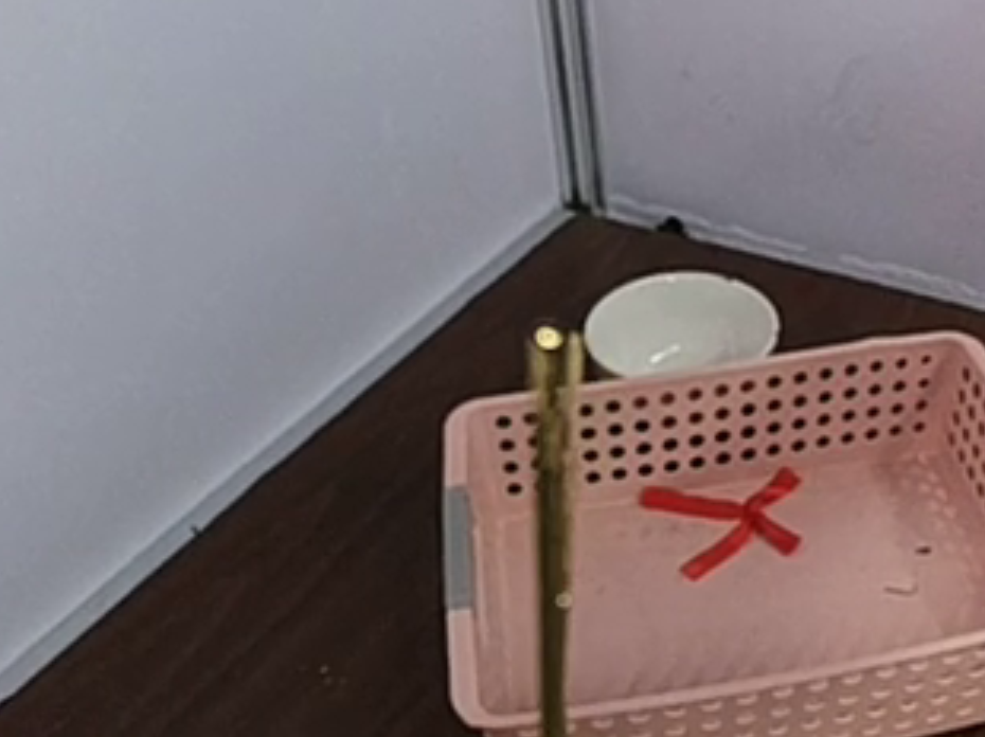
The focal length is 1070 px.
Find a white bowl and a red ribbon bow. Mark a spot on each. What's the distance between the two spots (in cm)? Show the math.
White bowl: pixel (684, 319), depth ≈ 67.1 cm
Red ribbon bow: pixel (783, 484), depth ≈ 59.9 cm
Gap across the image ≈ 10.7 cm
Depth gap = 67.1 - 59.9 = 7.2 cm
Total distance = √(gap across the image² + depth gap²) = √(10.7² + 7.2²) = 12.9 cm
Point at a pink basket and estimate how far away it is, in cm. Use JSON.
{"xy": [951, 586], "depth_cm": 52.3}
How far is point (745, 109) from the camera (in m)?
0.823
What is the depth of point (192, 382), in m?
0.644
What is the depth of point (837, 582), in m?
0.538
